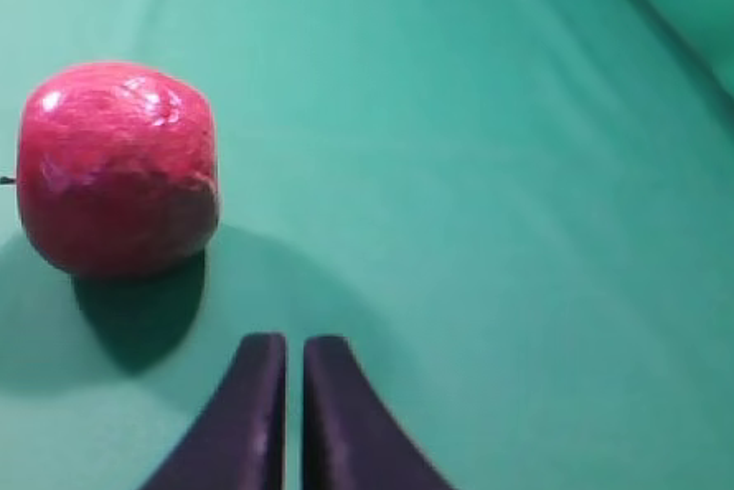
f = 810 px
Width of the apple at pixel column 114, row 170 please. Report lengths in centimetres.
7 centimetres

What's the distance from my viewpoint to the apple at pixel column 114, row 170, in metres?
0.27 metres

